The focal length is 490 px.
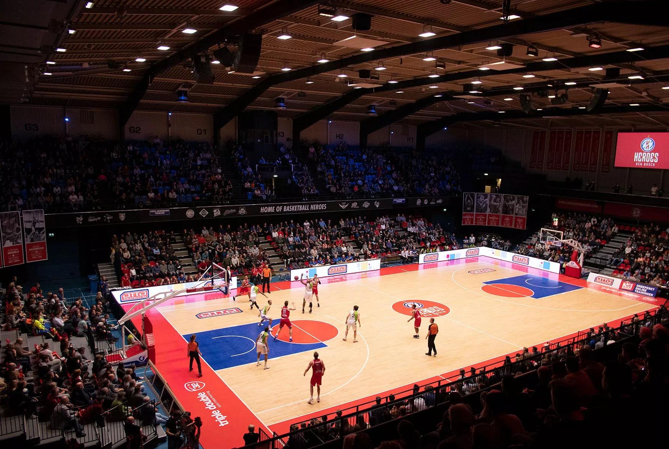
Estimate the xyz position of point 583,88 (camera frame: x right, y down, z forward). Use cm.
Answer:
(1300, -712, 2565)

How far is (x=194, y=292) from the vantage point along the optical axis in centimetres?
2554

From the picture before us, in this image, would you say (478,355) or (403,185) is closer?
(478,355)

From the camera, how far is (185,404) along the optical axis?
48.1ft

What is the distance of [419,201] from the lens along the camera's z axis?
133ft

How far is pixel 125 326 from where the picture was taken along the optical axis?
1823 cm

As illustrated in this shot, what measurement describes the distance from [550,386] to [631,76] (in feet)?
70.8

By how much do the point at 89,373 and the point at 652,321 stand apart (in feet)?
56.9

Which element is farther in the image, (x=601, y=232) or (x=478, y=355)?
(x=601, y=232)

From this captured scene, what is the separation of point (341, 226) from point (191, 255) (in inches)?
468

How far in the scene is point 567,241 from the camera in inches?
1354

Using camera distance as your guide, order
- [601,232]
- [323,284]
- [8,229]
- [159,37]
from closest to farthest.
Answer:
[159,37] < [8,229] < [323,284] < [601,232]

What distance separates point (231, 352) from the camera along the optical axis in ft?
61.5

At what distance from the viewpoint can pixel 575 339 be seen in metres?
20.0

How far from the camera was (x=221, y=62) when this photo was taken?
16046 millimetres

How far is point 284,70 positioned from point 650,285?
77.8 ft

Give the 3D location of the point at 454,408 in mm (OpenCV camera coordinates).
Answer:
(1069, 1644, 4383)

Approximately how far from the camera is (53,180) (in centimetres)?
2689

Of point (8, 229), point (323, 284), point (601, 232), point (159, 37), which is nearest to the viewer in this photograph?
point (159, 37)

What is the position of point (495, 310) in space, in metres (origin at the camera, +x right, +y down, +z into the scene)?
(8.03, 4.32, 24.55)

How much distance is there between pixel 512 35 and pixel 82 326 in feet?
57.8

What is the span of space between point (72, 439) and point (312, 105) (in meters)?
30.8

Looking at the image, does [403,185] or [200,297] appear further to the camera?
[403,185]
